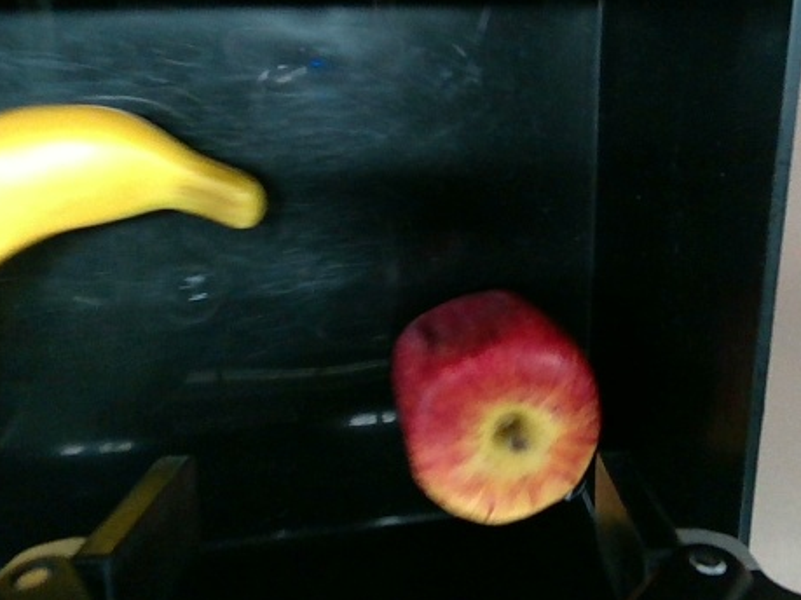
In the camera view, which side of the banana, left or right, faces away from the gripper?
Left.
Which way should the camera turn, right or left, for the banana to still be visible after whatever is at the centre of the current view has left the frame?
Left.
